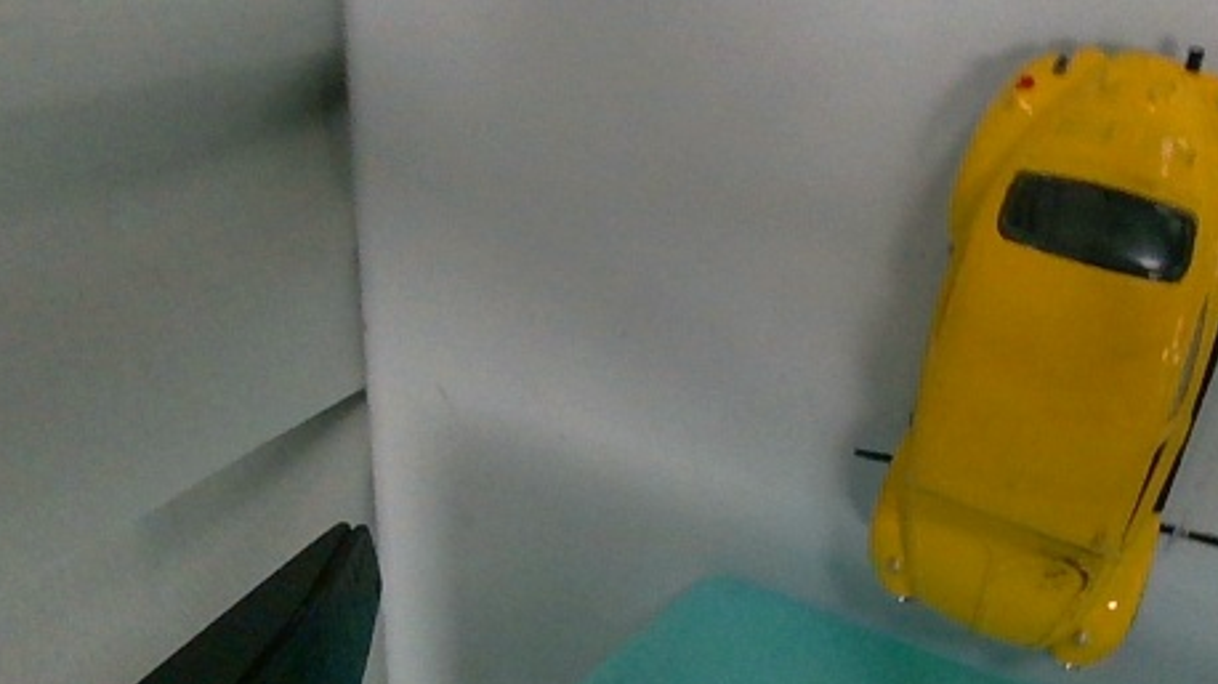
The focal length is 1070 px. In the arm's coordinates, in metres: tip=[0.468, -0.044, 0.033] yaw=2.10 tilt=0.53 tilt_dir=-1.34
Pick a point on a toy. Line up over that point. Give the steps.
Toy: at (1078, 342)
Going straight down, the gripper lands at: (981, 303)
Gap right in the picture ≈ 0.015 m
Gap up in the picture ≈ -0.002 m
Picture right, in the arm's axes = (cos(yaw), sin(yaw)) = (cos(2.10), sin(2.10)) = (-0.505, 0.863)
Picture up, in the arm's axes = (-sin(yaw), cos(yaw)) = (-0.863, -0.505)
Move = gap right × picture right + gap up × picture up = 0.015 × (-0.505, 0.863) + (-0.002) × (-0.863, -0.505) = (-0.006, 0.014) m
Goal = tip + move = (0.468, -0.044) + (-0.006, 0.014) = (0.462, -0.030) m
Length of the move = √((-0.006)² + 0.014²) = 0.015 m
Lined up already (within 0.02 m)? 0.015 < 0.02, so yes
